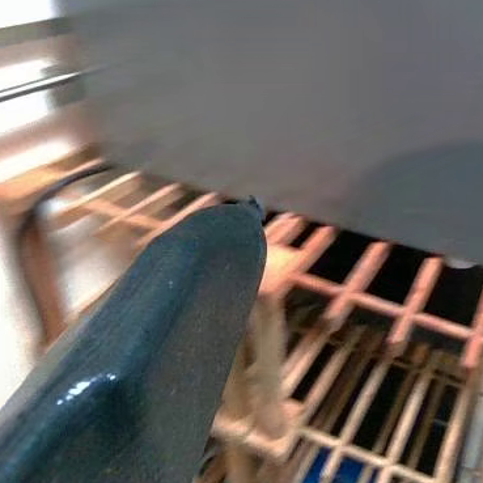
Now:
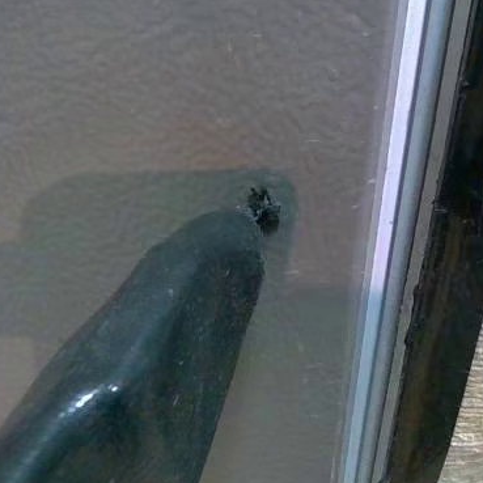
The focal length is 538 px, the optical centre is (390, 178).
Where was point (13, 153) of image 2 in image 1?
out of view
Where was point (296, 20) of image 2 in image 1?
out of view
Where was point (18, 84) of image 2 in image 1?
out of view
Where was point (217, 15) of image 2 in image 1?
out of view
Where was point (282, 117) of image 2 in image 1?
out of view
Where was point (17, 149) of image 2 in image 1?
out of view
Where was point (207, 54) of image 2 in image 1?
out of view
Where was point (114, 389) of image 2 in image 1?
on the gripper
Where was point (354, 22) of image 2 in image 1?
out of view
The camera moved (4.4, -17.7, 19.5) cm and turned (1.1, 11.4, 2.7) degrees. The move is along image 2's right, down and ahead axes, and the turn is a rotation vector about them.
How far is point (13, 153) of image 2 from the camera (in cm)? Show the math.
In image 1: out of view, so can't triangulate
Depth: about 10.6 cm
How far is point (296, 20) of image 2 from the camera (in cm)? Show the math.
In image 1: out of view, so can't triangulate
Depth: about 8.7 cm
